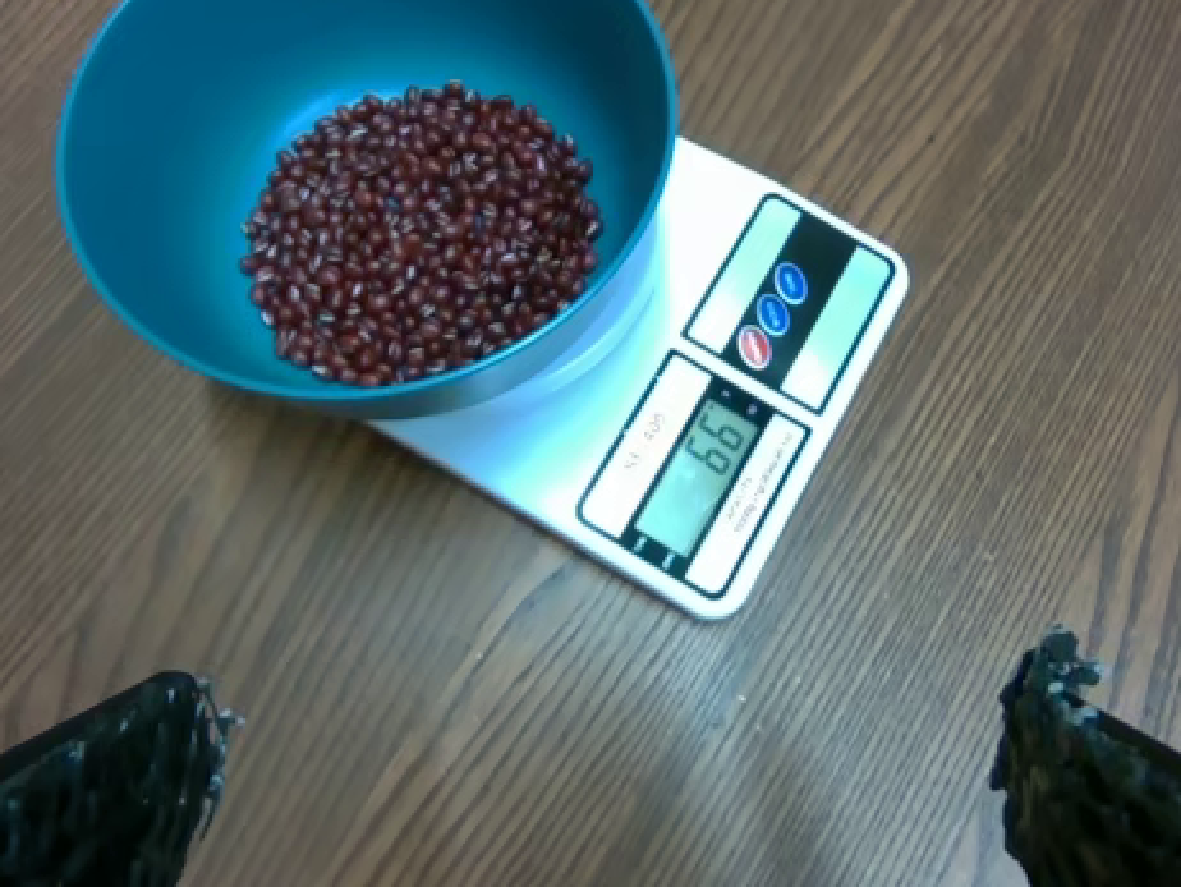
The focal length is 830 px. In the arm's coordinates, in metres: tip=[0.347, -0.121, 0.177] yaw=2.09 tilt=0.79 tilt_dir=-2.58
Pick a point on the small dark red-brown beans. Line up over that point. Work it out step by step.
Small dark red-brown beans: at (423, 236)
Spot straight below the gripper: (634, 721)
Error right in the image ≈ -0.068 m
Error up in the image ≈ 0.147 m
Image right, in the arm's axes = (cos(yaw), sin(yaw)) = (cos(2.09), sin(2.09)) = (-0.496, 0.868)
Image up, in the arm's axes = (-sin(yaw), cos(yaw)) = (-0.868, -0.496)
Move = error right × image right + error up × image up = -0.068 × (-0.496, 0.868) + 0.147 × (-0.868, -0.496) = (-0.094, -0.132) m
New position = tip + move = (0.347, -0.121) + (-0.094, -0.132) = (0.253, -0.253) m
Length of the move = √((-0.094)² + (-0.132)²) = 0.162 m
Already lined up (within 0.02 m)? 0.162 ≥ 0.02, so no
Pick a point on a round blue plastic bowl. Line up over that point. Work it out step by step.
Round blue plastic bowl: at (180, 121)
Spot straight below the gripper: (634, 721)
Error right in the image ≈ -0.142 m
Error up in the image ≈ 0.177 m
Image right, in the arm's axes = (cos(yaw), sin(yaw)) = (cos(2.09), sin(2.09)) = (-0.496, 0.868)
Image up, in the arm's axes = (-sin(yaw), cos(yaw)) = (-0.868, -0.496)
Move = error right × image right + error up × image up = -0.142 × (-0.496, 0.868) + 0.177 × (-0.868, -0.496) = (-0.083, -0.211) m
New position = tip + move = (0.347, -0.121) + (-0.083, -0.211) = (0.264, -0.332) m
Length of the move = √((-0.083)² + (-0.211)²) = 0.227 m
Already lined up (within 0.02 m)? 0.227 ≥ 0.02, so no
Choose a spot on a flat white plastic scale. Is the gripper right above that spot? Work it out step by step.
Flat white plastic scale: at (719, 440)
Spot straight below the gripper: (634, 721)
Error right in the image ≈ 0.028 m
Error up in the image ≈ 0.090 m
Image right, in the arm's axes = (cos(yaw), sin(yaw)) = (cos(2.09), sin(2.09)) = (-0.496, 0.868)
Image up, in the arm's axes = (-sin(yaw), cos(yaw)) = (-0.868, -0.496)
Move = error right × image right + error up × image up = 0.028 × (-0.496, 0.868) + 0.090 × (-0.868, -0.496) = (-0.092, -0.020) m
New position = tip + move = (0.347, -0.121) + (-0.092, -0.020) = (0.255, -0.141) m
Length of the move = √((-0.092)² + (-0.020)²) = 0.094 m
Lined up (within 0.02 m)? 0.094 ≥ 0.02, so no
